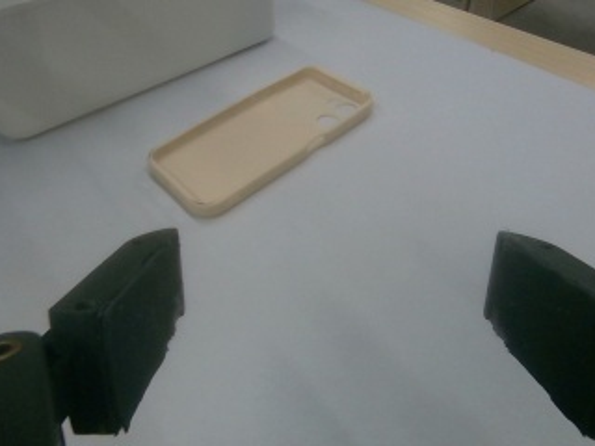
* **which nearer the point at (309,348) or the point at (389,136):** the point at (309,348)
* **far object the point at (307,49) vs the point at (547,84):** the point at (307,49)
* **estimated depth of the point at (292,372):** 19.6 cm
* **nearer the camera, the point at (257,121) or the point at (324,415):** the point at (324,415)
